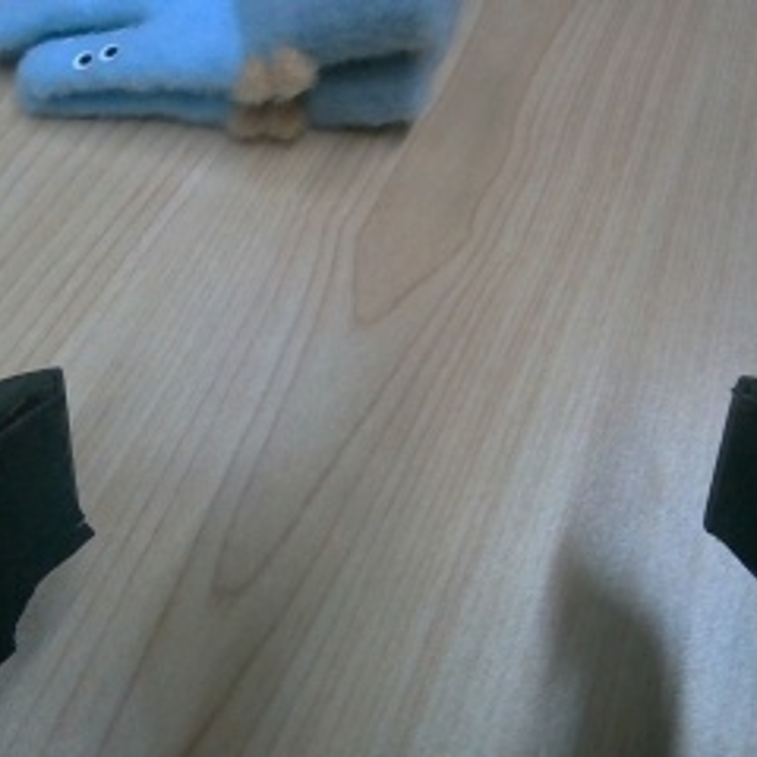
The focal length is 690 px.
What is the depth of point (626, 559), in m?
0.112
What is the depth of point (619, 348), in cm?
13.4
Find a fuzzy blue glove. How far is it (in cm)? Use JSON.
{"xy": [269, 67], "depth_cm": 15.3}
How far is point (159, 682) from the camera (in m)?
0.104
